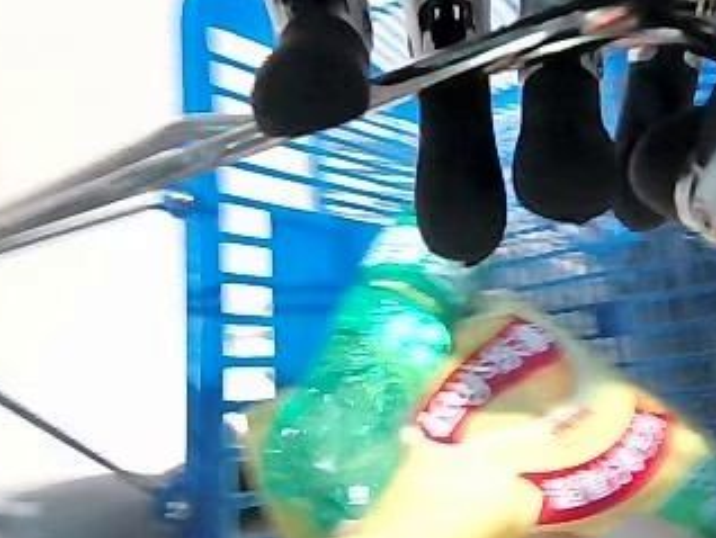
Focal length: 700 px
Prompt: How far off is pixel (x=633, y=120) from whoever took this picture?
a) 10.2 in
b) 7.0 in
c) 14.8 in
d) 4.8 in
Response: d)

Prompt: How far from the camera would you say pixel (x=609, y=205) is?
a) 5.0 in
b) 7.8 in
Response: a)

Prompt: Determine the distance from pixel (x=559, y=93) to pixel (x=645, y=192). Give it in inches.
Response: 1.0 in

